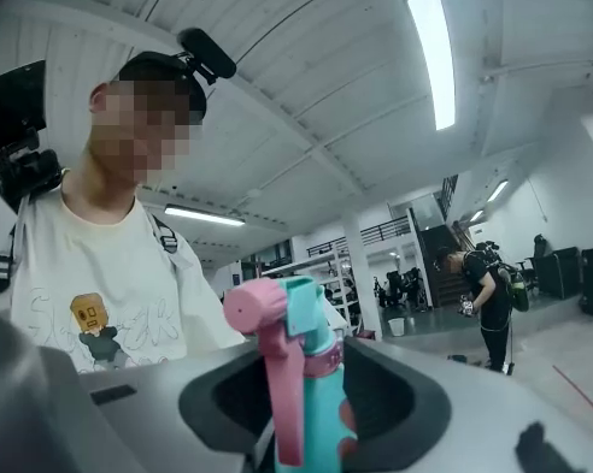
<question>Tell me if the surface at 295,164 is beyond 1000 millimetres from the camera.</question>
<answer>Yes.</answer>
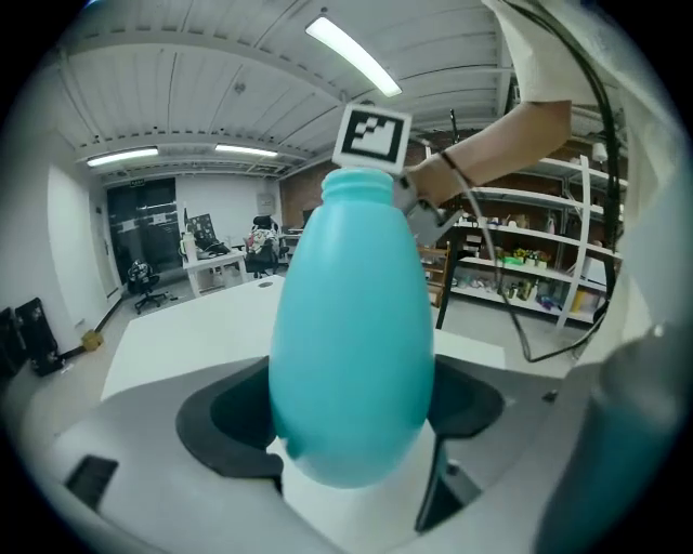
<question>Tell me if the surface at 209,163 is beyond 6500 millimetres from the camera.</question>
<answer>No.</answer>
